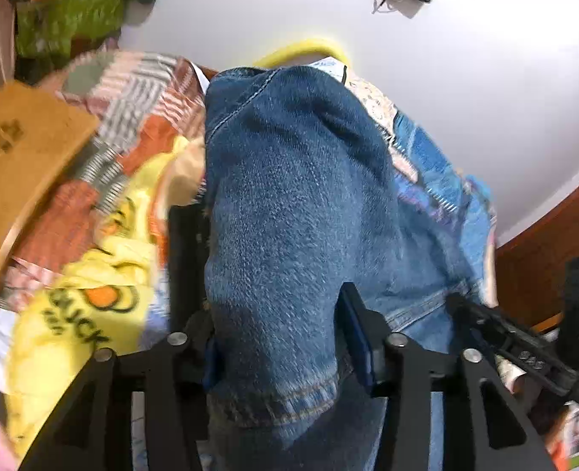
(1) Find the jeans. Give the pixel, then the depth in cm.
Solution: (295,214), 9.8 centimetres
(2) How far away does the spot at (118,316) sit from the point where this was shot? Tell me briefly.
Solution: I'd say 17.6 centimetres.
